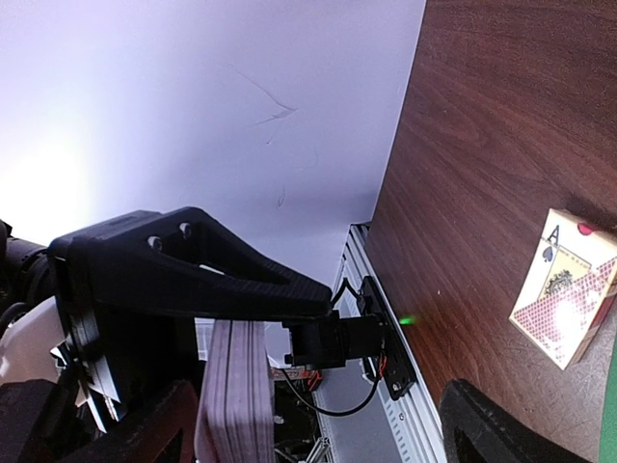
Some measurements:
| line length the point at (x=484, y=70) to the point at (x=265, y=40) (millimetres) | 282 |
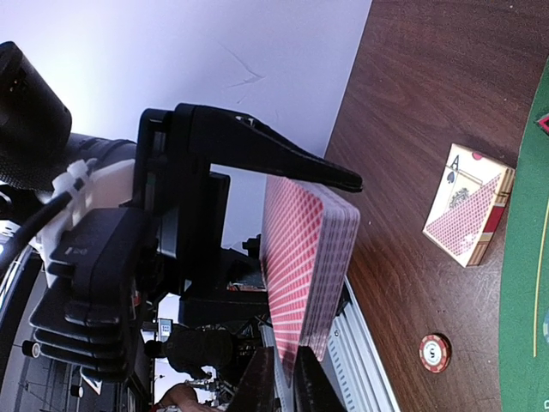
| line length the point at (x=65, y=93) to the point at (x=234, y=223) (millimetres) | 487 |
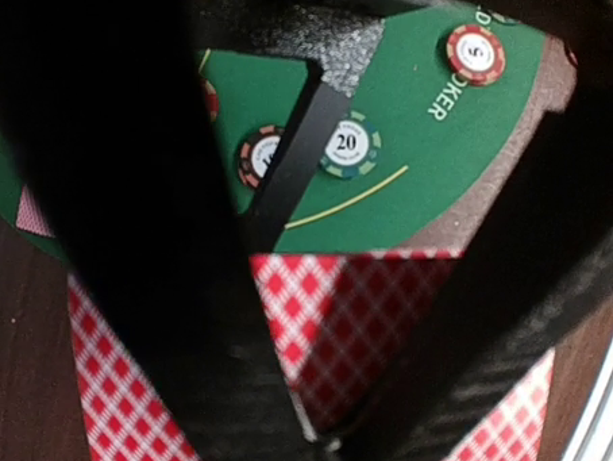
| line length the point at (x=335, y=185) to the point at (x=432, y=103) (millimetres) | 83 |
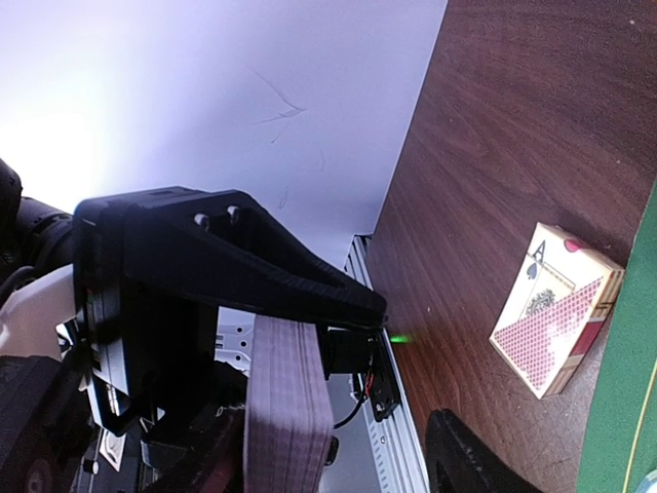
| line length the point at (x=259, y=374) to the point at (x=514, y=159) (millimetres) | 253 |
